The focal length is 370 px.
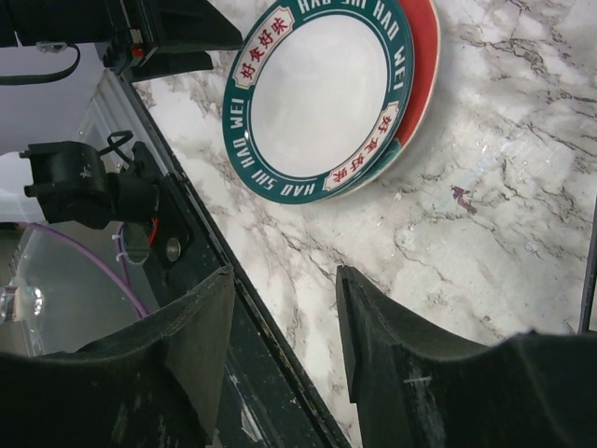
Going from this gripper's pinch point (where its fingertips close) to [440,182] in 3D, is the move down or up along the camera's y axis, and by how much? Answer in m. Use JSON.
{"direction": "up", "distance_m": 0.053}

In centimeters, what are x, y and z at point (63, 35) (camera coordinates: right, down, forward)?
(-17.1, -13.7, 26.0)

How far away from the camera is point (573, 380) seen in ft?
0.101

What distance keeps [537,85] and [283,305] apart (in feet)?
0.908

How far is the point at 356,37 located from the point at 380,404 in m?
0.307

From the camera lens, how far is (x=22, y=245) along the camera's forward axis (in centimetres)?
81.7

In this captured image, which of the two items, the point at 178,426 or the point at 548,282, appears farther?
the point at 548,282

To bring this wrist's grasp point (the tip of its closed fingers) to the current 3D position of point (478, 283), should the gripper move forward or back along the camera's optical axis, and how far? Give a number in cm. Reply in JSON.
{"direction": "forward", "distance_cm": 11.0}

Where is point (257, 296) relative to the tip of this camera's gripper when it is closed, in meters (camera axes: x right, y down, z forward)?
(-0.040, 0.054, 0.238)

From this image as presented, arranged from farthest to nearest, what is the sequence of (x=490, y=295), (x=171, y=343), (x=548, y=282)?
(x=490, y=295) → (x=548, y=282) → (x=171, y=343)

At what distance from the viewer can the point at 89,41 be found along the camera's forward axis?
274 mm

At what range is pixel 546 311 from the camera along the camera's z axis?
0.234 m

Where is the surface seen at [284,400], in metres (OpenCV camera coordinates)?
(-0.016, 0.172, 0.358)

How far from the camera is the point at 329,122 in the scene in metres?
0.323

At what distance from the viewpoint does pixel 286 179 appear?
13.28 inches

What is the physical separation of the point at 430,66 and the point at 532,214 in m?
0.124

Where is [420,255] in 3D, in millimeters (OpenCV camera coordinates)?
(93, 22, 285)

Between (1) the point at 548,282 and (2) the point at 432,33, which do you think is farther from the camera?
(2) the point at 432,33

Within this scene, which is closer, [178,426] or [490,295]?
[178,426]

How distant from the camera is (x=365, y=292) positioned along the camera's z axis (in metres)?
0.110

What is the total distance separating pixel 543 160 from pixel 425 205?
8.3 cm

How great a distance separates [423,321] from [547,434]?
6.0 centimetres

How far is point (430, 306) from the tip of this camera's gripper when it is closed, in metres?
0.171

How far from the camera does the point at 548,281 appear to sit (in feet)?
0.768

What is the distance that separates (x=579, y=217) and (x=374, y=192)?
0.470 feet

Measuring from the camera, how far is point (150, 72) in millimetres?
337

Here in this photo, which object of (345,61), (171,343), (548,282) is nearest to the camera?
(171,343)
